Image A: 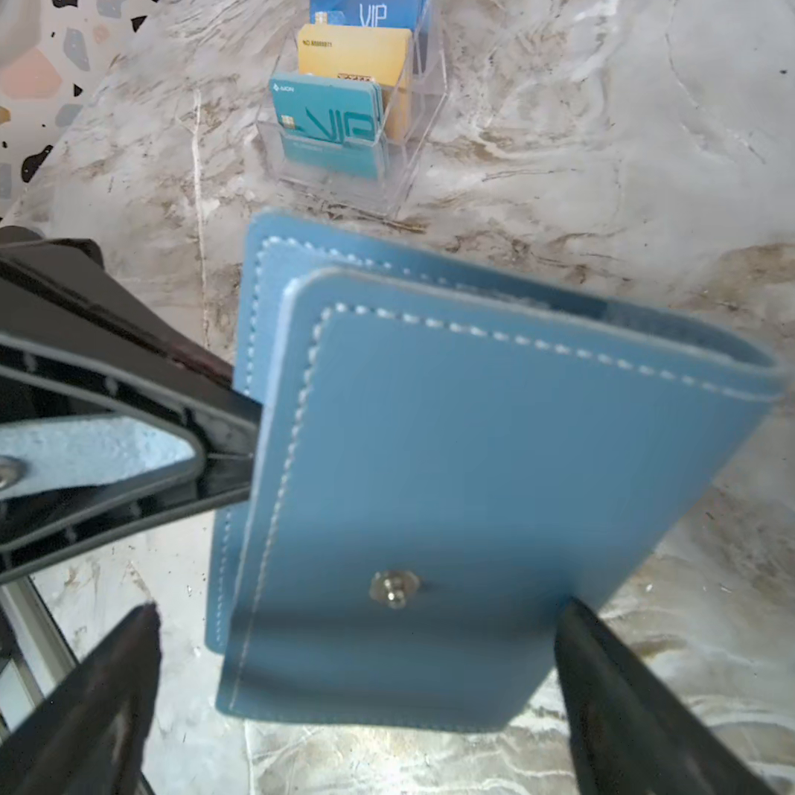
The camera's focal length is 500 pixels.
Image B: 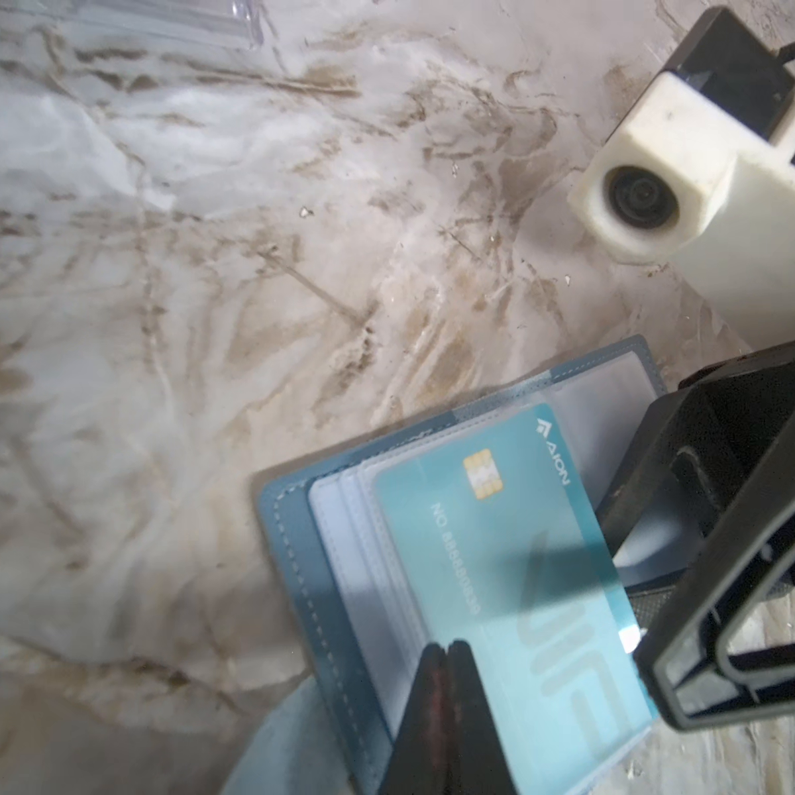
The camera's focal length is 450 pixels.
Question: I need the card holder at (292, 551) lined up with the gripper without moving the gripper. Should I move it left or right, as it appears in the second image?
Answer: right

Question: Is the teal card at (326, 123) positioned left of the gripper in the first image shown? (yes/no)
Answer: yes

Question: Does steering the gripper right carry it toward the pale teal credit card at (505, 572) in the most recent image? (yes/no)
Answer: yes

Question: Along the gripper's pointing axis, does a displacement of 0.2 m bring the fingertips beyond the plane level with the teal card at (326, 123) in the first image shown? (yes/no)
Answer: no

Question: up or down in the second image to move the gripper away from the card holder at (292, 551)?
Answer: down

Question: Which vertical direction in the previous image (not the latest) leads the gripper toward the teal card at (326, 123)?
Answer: up

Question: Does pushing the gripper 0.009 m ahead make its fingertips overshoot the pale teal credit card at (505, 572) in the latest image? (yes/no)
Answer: no

